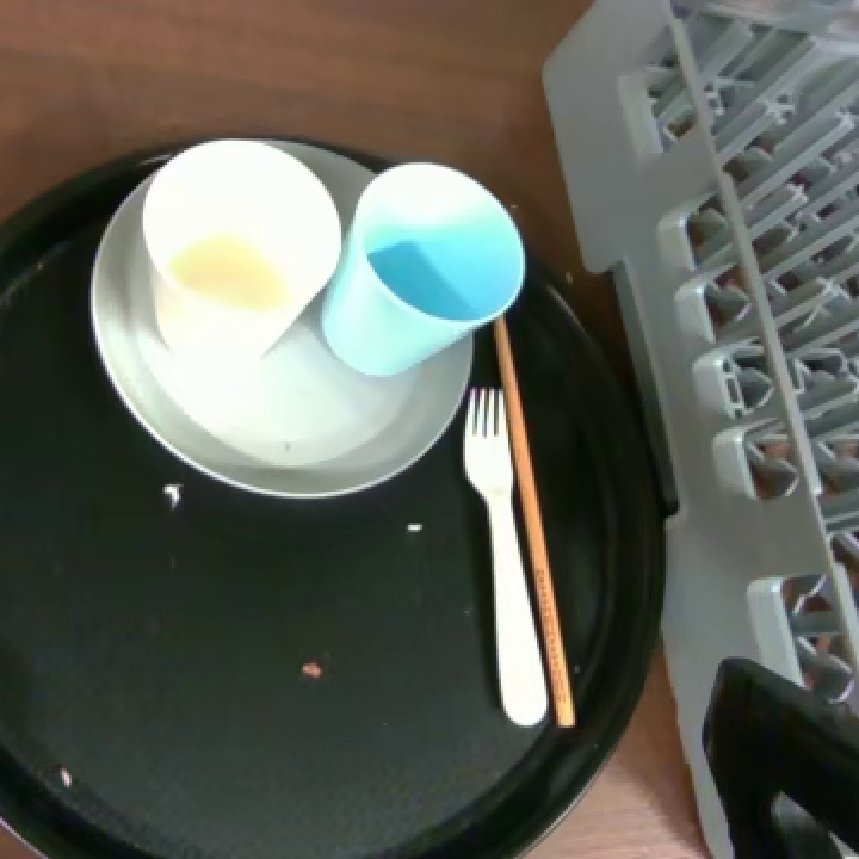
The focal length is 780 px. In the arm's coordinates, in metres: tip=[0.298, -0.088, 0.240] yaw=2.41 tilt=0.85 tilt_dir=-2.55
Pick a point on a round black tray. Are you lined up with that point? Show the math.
Round black tray: at (170, 645)
Where the gripper would land if lowered straight down: (165, 714)
Error right in the picture ≈ 0.000 m
Error up in the picture ≈ 0.027 m
Picture right, in the arm's axes = (cos(yaw), sin(yaw)) = (cos(2.41), sin(2.41)) = (-0.744, 0.668)
Picture up, in the arm's axes = (-sin(yaw), cos(yaw)) = (-0.668, -0.744)
Move = error right * picture right + error up * picture up = 0.000 * (-0.744, 0.668) + 0.027 * (-0.668, -0.744) = (-0.018, -0.020) m
Goal = tip + move = (0.298, -0.088) + (-0.018, -0.020) = (0.280, -0.108) m
Distance to move = sqrt((-0.018)^2 + (-0.020)^2) = 0.027 m
Lined up (within 0.02 m)? 0.027 >= 0.02, so no
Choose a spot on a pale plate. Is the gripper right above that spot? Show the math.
Pale plate: at (287, 418)
Where the gripper would land if lowered straight down: (165, 714)
Error right in the picture ≈ 0.045 m
Error up in the picture ≈ 0.134 m
Picture right, in the arm's axes = (cos(yaw), sin(yaw)) = (cos(2.41), sin(2.41)) = (-0.744, 0.668)
Picture up, in the arm's axes = (-sin(yaw), cos(yaw)) = (-0.668, -0.744)
Move = error right * picture right + error up * picture up = 0.045 * (-0.744, 0.668) + 0.134 * (-0.668, -0.744) = (-0.123, -0.070) m
Goal = tip + move = (0.298, -0.088) + (-0.123, -0.070) = (0.175, -0.158) m
Distance to move = sqrt((-0.123)^2 + (-0.070)^2) = 0.142 m
Lined up (within 0.02 m)? 0.142 >= 0.02, so no
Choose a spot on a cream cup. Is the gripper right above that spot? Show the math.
Cream cup: at (235, 239)
Where the gripper would land if lowered straight down: (165, 714)
Error right in the picture ≈ 0.010 m
Error up in the picture ≈ 0.201 m
Picture right, in the arm's axes = (cos(yaw), sin(yaw)) = (cos(2.41), sin(2.41)) = (-0.744, 0.668)
Picture up, in the arm's axes = (-sin(yaw), cos(yaw)) = (-0.668, -0.744)
Move = error right * picture right + error up * picture up = 0.010 * (-0.744, 0.668) + 0.201 * (-0.668, -0.744) = (-0.142, -0.143) m
Goal = tip + move = (0.298, -0.088) + (-0.142, -0.143) = (0.156, -0.231) m
Distance to move = sqrt((-0.142)^2 + (-0.143)^2) = 0.202 m
Lined up (within 0.02 m)? 0.202 >= 0.02, so no
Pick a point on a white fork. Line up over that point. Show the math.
White fork: at (511, 573)
Where the gripper would land if lowered straight down: (165, 714)
Error right in the picture ≈ 0.159 m
Error up in the picture ≈ 0.066 m
Picture right, in the arm's axes = (cos(yaw), sin(yaw)) = (cos(2.41), sin(2.41)) = (-0.744, 0.668)
Picture up, in the arm's axes = (-sin(yaw), cos(yaw)) = (-0.668, -0.744)
Move = error right * picture right + error up * picture up = 0.159 * (-0.744, 0.668) + 0.066 * (-0.668, -0.744) = (-0.162, 0.057) m
Goal = tip + move = (0.298, -0.088) + (-0.162, 0.057) = (0.136, -0.031) m
Distance to move = sqrt((-0.162)^2 + 0.057^2) = 0.172 m
Lined up already (within 0.02 m)? 0.172 >= 0.02, so no
